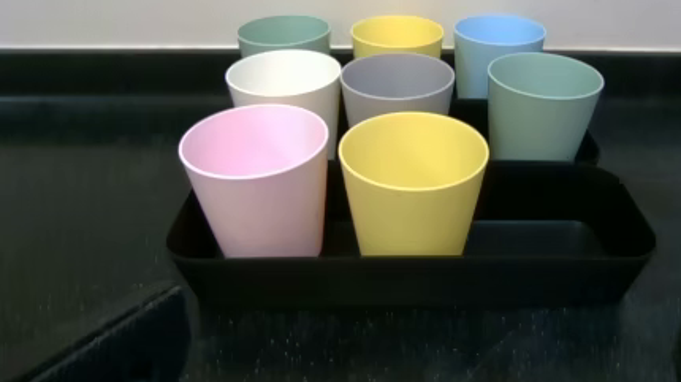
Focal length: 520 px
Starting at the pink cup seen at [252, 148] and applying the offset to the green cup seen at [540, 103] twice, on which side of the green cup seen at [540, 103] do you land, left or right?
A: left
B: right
B: right
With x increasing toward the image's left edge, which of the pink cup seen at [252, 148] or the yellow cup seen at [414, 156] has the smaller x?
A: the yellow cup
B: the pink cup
A: the yellow cup
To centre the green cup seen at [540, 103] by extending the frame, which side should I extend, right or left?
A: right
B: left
A: right
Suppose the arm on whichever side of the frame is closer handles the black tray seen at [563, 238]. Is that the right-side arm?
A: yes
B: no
A: yes
